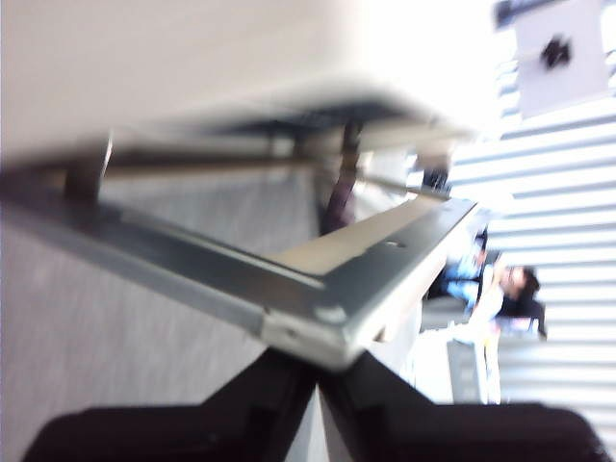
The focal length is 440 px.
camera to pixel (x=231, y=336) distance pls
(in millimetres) The camera is 363 mm from pixel (x=231, y=336).
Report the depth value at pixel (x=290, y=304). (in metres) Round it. Roughly 0.10 m.
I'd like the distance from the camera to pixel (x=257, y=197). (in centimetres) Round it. It's roughly 41 cm from the lens.
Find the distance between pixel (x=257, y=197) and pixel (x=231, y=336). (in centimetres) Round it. 13 cm or so.
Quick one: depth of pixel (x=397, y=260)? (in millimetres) Maybe 143 mm.
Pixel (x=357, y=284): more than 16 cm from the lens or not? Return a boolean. false
